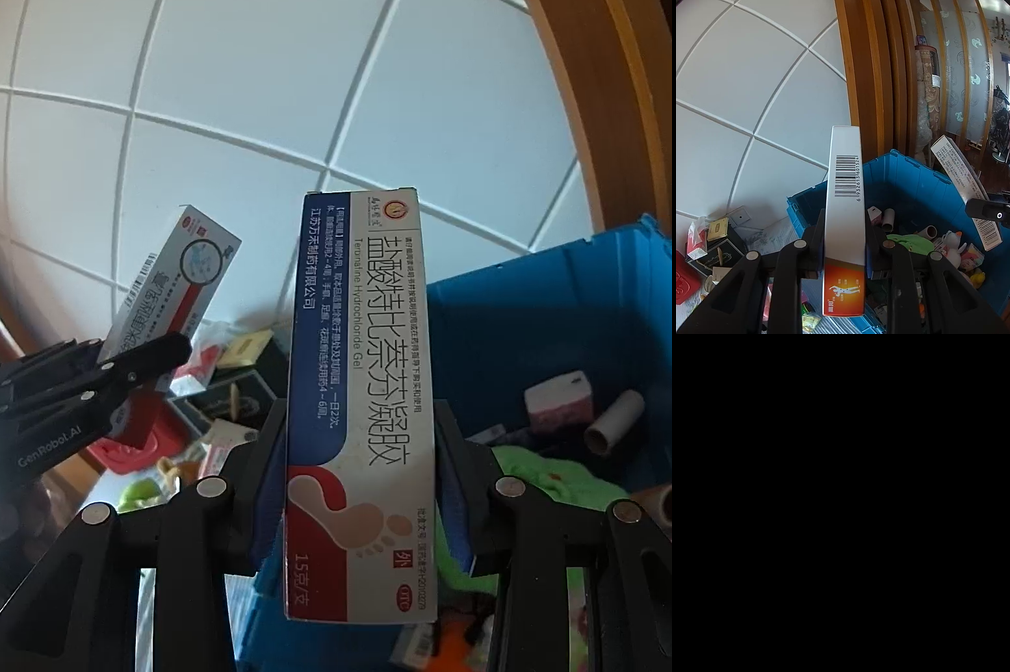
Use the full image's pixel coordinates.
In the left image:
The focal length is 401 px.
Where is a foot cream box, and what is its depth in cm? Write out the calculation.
Pixel: (363, 402)
Edges: (286, 408), (432, 407)
Size in pixels = sqrt((432 - 286)^2 + (408 - 407)^2) = 146 px
Physical size: about 3.9 cm
Depth = focal length * physical size / size in pixels = 401 * 3.9 / 146 = 10.7 cm
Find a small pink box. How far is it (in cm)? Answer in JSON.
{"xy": [558, 402], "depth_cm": 46.9}
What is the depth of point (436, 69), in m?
0.588
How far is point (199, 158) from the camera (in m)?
0.694
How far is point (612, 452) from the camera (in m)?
0.438
